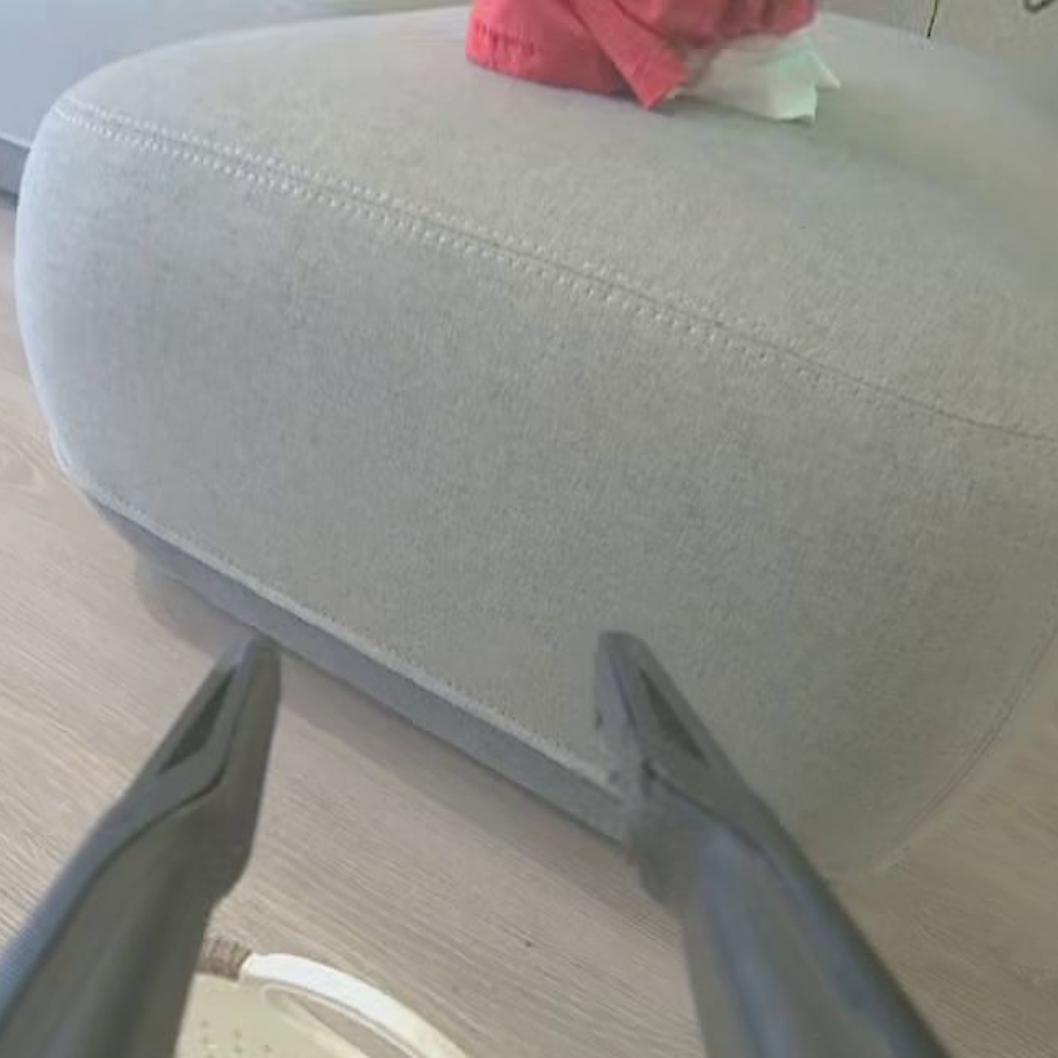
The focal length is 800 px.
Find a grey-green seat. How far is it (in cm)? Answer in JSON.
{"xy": [562, 375], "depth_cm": 29.9}
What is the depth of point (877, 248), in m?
0.295
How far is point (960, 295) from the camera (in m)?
0.284
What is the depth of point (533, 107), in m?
0.352
